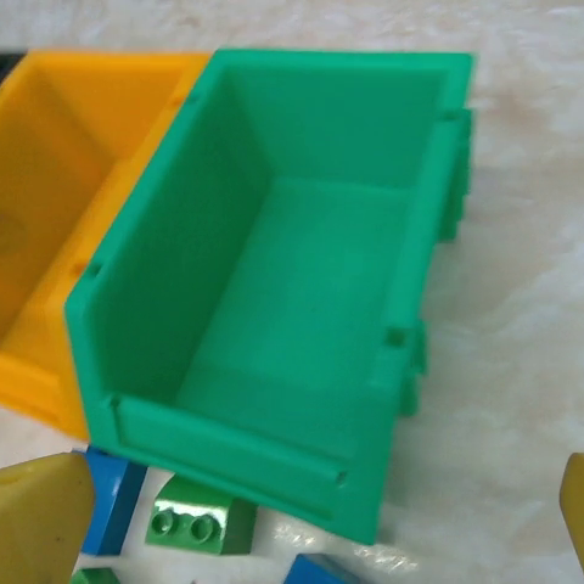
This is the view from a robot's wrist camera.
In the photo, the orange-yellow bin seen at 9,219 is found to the left of the gripper.
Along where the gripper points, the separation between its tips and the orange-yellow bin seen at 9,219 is 0.184 m.
